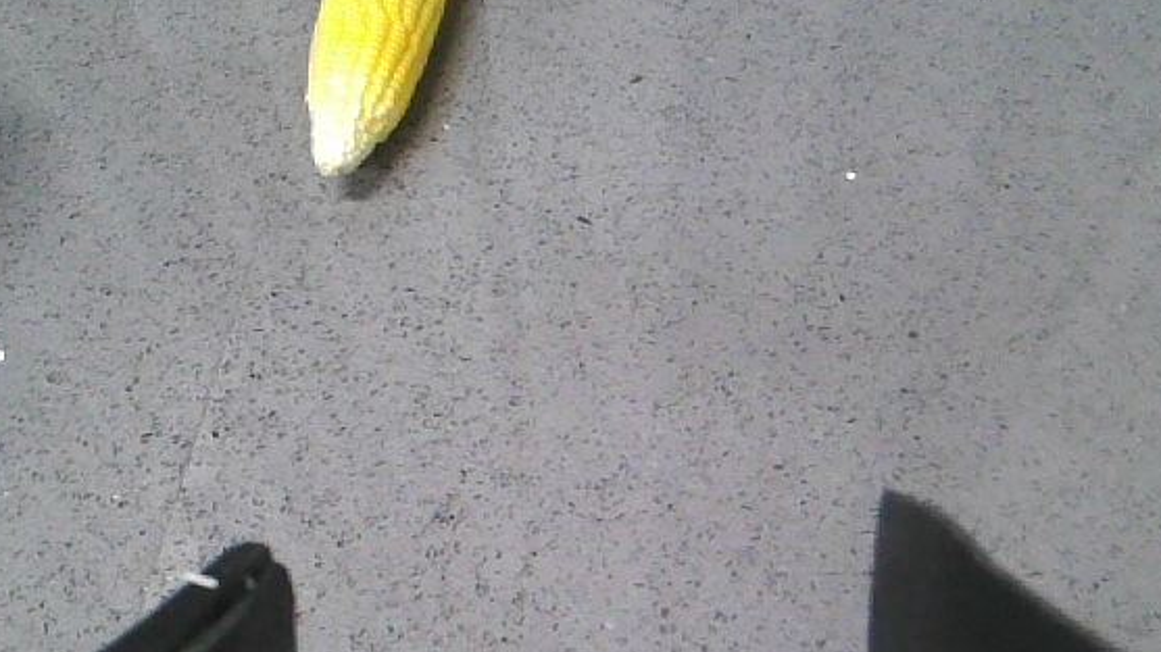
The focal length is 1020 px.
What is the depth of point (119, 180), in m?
0.41
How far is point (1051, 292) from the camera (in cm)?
35.7
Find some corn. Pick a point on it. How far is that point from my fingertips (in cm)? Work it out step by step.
Where the fingertips would meet: pixel (595, 609), depth ≈ 11.7 cm
Corn: pixel (382, 3), depth ≈ 41.6 cm
Ahead = object depth − fingertip depth = 41.6 − 11.7 = 29.9 cm
Right of the fingertips ≈ -7.8 cm
Down from the fingertips ≈ -16.3 cm
Total distance = √(ahead² + right² + down²) = √(29.9² + (-7.8)² + (-16.3)²) = 34.9 cm
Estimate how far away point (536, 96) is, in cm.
43.8
